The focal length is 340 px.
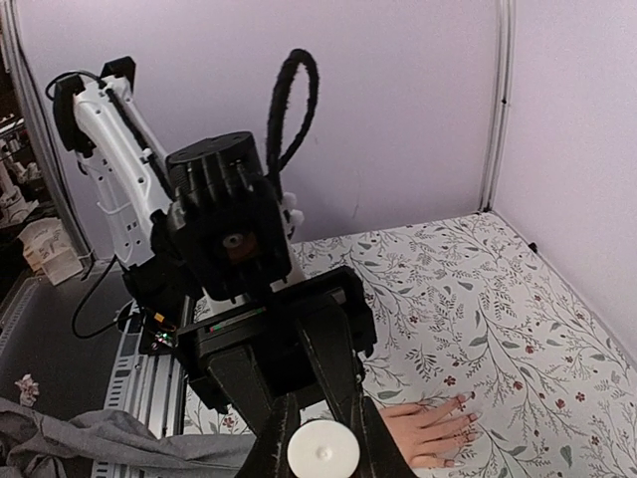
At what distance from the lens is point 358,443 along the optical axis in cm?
6.6

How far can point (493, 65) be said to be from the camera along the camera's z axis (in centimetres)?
63.5

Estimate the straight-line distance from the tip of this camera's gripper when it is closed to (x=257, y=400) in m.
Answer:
0.040

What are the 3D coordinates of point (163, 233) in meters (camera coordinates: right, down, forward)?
(-0.132, -0.003, 0.266)

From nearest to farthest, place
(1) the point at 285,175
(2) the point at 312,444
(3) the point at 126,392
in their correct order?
1. (2) the point at 312,444
2. (3) the point at 126,392
3. (1) the point at 285,175

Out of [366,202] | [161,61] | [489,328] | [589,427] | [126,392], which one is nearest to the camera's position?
[589,427]

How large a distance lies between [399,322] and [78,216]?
2.383 feet

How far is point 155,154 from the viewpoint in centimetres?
29.4

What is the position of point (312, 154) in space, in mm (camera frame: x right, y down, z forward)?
(-16, -171, 693)

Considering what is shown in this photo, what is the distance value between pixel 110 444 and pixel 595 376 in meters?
0.687

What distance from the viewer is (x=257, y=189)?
0.327ft

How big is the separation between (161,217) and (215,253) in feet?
0.618

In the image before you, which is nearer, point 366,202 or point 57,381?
point 57,381

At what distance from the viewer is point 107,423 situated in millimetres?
315

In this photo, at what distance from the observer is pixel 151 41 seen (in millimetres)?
504

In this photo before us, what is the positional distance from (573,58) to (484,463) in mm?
667

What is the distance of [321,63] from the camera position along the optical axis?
592mm

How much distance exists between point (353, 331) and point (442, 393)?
325mm

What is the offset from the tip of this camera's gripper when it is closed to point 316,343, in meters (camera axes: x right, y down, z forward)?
(-0.003, -0.008, 0.044)

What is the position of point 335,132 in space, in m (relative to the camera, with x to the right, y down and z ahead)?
(0.033, -0.214, 0.676)

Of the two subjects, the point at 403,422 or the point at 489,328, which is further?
the point at 489,328

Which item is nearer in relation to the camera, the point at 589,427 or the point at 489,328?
the point at 589,427

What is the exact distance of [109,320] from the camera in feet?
1.837

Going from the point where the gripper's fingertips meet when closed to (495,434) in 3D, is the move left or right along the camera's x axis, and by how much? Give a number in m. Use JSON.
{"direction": "right", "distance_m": 0.225}

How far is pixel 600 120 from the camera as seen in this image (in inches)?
16.60

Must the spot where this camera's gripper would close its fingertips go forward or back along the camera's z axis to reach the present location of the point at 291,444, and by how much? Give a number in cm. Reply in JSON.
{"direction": "back", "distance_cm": 2.8}

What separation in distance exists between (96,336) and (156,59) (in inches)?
20.96
